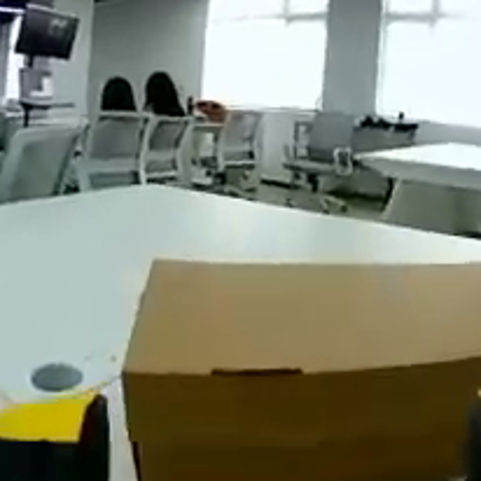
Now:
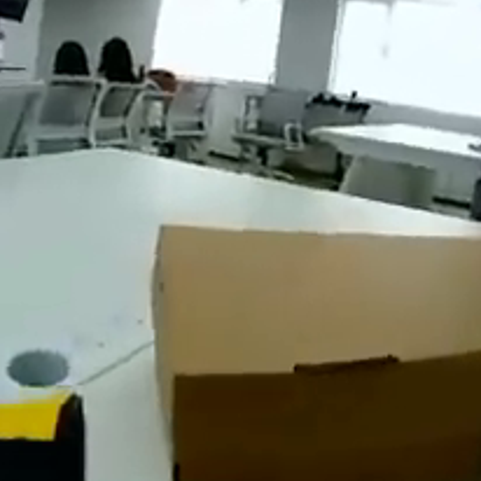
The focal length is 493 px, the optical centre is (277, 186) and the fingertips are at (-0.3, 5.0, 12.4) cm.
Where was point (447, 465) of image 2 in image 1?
[424, 458]
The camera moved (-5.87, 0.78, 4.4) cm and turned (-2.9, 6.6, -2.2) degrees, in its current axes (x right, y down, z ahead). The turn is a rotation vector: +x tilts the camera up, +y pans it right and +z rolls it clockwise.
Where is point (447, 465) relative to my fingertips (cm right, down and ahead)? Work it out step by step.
In image 1: (424, 458)
Lens distortion: too large to triangulate
Depth ≈ 19.5 cm
Right of the camera ≈ 8.0 cm
Down from the camera ≈ 13.2 cm
From the fingertips = (right, down, depth) - fingertips = (8.0, 13.2, 19.5) - (-0.3, 5.0, 12.4) = (8.3, 8.2, 7.1) cm
Would closing now pinch that exact spot? no
